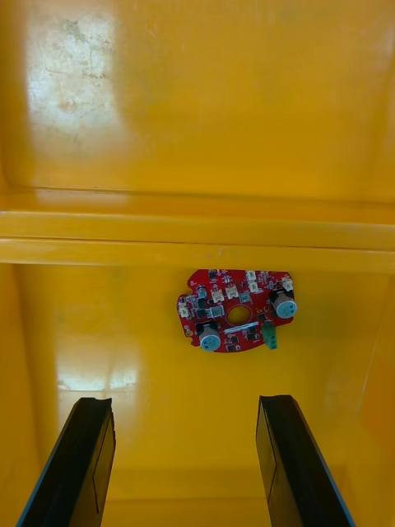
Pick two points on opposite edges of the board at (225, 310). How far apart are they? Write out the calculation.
Actual size ≈ 8.9 cm
Edge pixels: (178, 310), (296, 310)
Size in the image = 296 − 178 = 118 px
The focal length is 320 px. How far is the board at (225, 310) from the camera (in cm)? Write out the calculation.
Distance = focal length × actual size / size in the image = 320 × 8.9 / 118 = 24.1 cm
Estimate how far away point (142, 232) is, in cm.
17.9
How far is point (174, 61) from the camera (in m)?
0.210
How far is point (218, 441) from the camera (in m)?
0.306
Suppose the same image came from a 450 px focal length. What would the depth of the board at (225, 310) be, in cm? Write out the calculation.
Distance = focal length × actual size / size in the image = 450 × 8.9 / 118 = 33.9 cm
